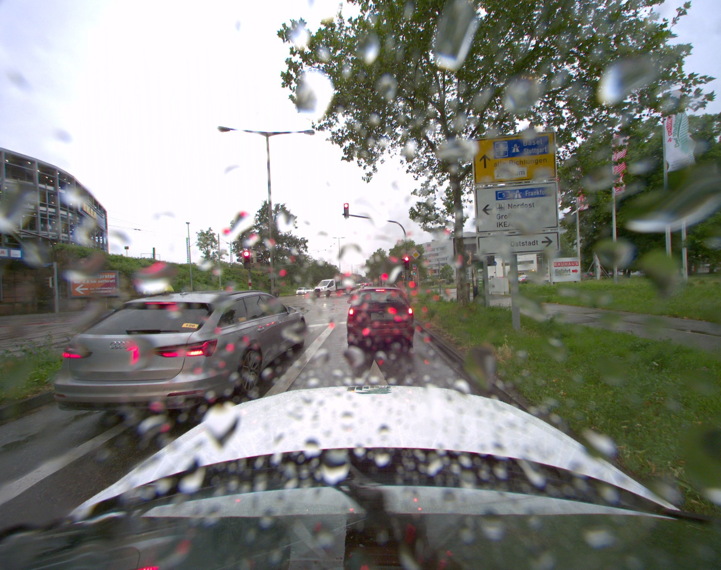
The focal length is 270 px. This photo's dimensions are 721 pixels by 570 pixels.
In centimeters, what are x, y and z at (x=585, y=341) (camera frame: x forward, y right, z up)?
(522, 426, -111)

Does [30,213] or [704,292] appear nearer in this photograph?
[704,292]

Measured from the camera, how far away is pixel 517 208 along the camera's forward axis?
6696mm

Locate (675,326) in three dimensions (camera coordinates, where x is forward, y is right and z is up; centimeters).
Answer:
(707, 813, -110)

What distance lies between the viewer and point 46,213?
55437mm

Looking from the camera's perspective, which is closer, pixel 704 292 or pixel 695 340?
pixel 695 340

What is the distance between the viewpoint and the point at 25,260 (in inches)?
1040

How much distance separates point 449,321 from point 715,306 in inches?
347

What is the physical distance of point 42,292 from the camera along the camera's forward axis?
27373mm

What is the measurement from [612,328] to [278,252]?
60.1 m

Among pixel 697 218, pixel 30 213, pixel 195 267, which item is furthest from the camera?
pixel 30 213

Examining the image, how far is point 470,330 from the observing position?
269 inches

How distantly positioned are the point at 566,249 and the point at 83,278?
136 ft

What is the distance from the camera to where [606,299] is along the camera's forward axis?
40.6 feet

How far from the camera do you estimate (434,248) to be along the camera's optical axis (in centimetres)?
736

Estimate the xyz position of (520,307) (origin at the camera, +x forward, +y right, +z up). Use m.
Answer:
(12.79, 7.32, -1.13)

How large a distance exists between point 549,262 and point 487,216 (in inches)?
803

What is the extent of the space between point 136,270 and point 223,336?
38.4 meters

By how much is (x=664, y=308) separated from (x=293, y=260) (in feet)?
195

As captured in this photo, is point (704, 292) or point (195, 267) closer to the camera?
point (704, 292)

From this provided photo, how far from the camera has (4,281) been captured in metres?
25.9

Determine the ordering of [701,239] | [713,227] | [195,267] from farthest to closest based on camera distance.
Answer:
[195,267] > [701,239] > [713,227]

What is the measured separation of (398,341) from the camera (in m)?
6.13
